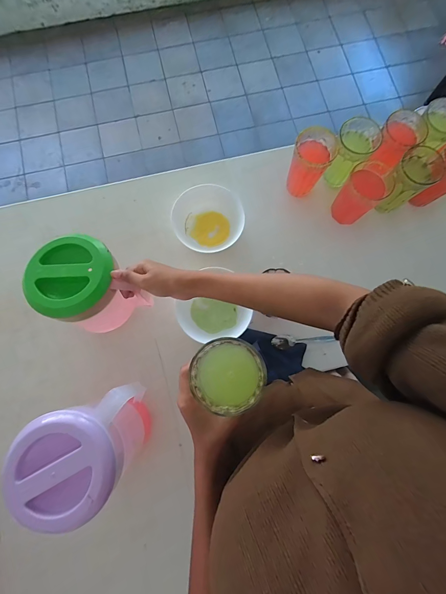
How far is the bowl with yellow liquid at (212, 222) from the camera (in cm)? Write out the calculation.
Edges: (170, 218), (245, 218)
Real span ≈ 15.6 cm
Span in the image = 245 − 170 = 75 px
Focal length ≈ 290 px
Distance = focal length × real span / span in the image = 290 × 15.6 / 75 = 60.3 cm
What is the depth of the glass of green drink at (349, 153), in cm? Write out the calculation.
Edges: (375, 121), (323, 177)
Real span ≈ 15.7 cm
Span in the image = √((375 − 323)² + (177 − 121)²) = 76 px
Distance = focal length × real span / span in the image = 290 × 15.7 / 76 = 59.9 cm
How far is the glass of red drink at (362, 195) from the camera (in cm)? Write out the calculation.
Edges: (383, 164), (341, 224)
Real span ≈ 14.8 cm
Span in the image = √((383 − 341)² + (224 − 164)²) = 73 px
Distance = focal length × real span / span in the image = 290 × 14.8 / 73 = 58.8 cm
